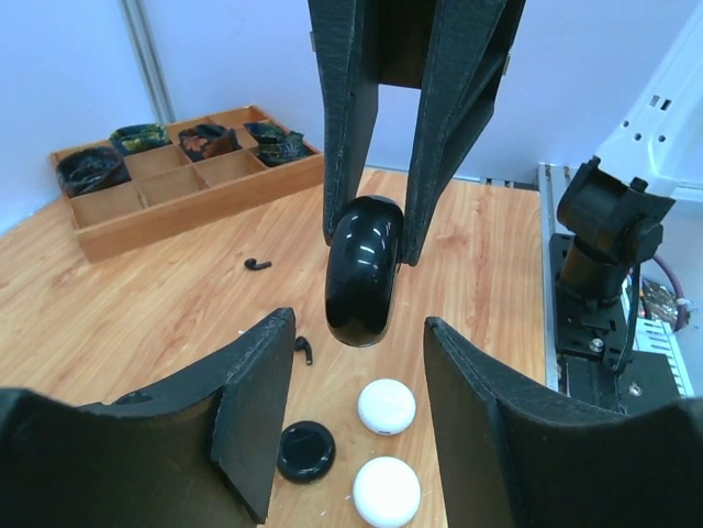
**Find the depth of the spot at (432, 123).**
123 mm

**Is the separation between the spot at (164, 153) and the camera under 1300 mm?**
yes

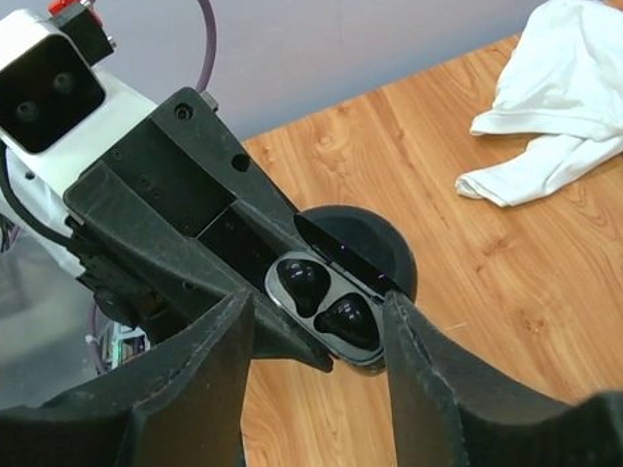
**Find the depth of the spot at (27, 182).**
339 mm

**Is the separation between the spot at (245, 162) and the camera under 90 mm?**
no

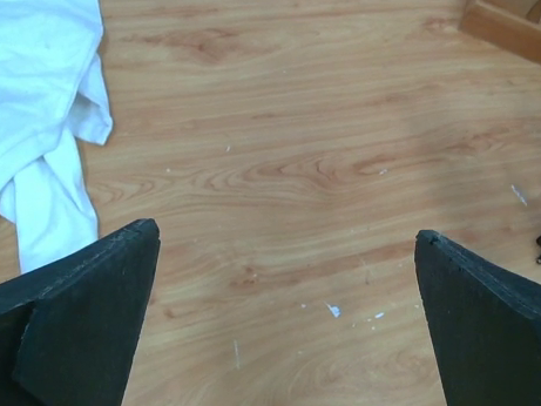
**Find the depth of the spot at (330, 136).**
496 mm

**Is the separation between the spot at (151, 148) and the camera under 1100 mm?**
yes

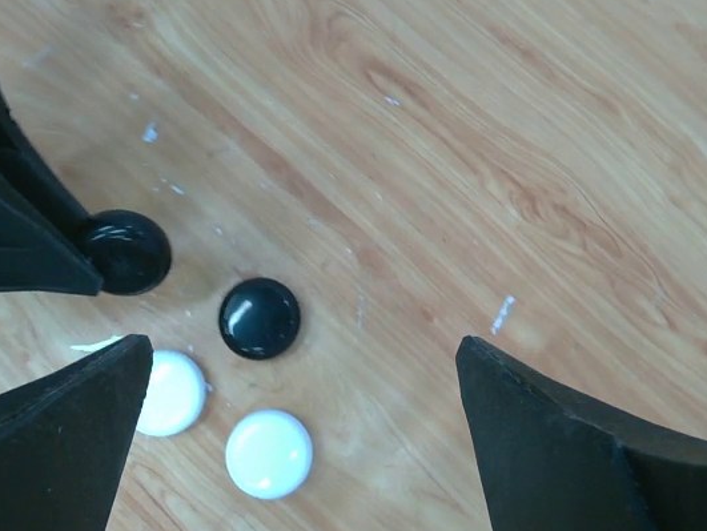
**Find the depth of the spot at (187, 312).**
312 mm

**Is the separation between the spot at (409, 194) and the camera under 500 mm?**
yes

